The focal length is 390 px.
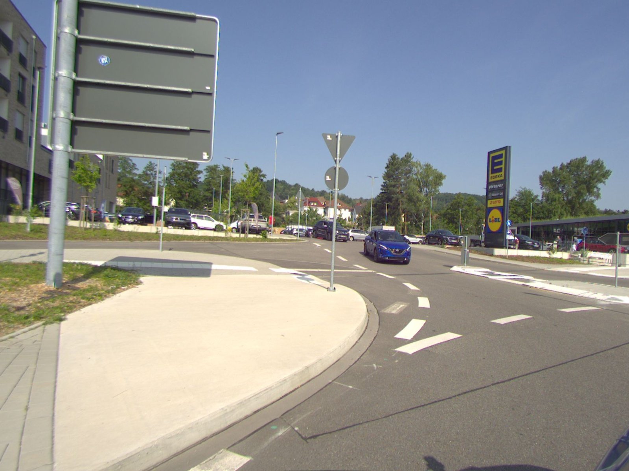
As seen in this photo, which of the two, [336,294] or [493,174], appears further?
[493,174]

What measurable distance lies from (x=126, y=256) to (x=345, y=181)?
27.6 ft

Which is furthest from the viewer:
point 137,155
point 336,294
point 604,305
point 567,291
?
point 567,291

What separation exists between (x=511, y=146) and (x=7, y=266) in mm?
31575

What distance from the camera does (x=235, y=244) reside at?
77.0 ft

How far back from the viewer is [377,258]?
2011 centimetres

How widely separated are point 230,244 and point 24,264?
13.9 m

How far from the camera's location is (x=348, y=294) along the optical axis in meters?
8.98

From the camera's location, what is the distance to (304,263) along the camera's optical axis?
17.1m

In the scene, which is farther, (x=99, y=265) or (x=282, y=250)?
(x=282, y=250)

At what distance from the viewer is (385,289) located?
36.0ft

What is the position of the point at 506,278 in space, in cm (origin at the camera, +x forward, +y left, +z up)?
(1540, -774, -167)

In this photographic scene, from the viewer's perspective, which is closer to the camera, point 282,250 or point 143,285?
point 143,285

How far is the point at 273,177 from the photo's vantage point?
31409 millimetres

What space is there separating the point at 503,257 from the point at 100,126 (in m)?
25.7

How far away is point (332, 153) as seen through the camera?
949 centimetres

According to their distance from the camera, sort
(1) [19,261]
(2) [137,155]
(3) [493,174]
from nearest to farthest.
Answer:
1. (2) [137,155]
2. (1) [19,261]
3. (3) [493,174]

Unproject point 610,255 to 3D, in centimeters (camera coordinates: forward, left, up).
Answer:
(3234, -2520, -165)

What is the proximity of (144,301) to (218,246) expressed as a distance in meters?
14.8

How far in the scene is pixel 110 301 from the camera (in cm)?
704

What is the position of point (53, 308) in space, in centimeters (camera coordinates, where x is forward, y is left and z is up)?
(604, 392, -106)

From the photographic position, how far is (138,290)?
27.3ft

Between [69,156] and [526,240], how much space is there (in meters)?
30.4
